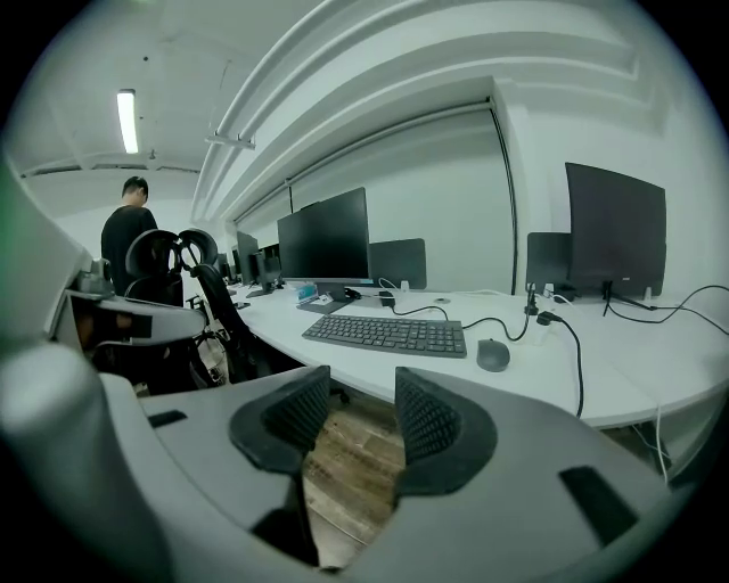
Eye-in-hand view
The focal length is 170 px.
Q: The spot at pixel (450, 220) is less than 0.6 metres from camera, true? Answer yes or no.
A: no
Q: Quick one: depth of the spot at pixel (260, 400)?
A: 0.061 metres
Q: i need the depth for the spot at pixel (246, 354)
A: 0.654 metres
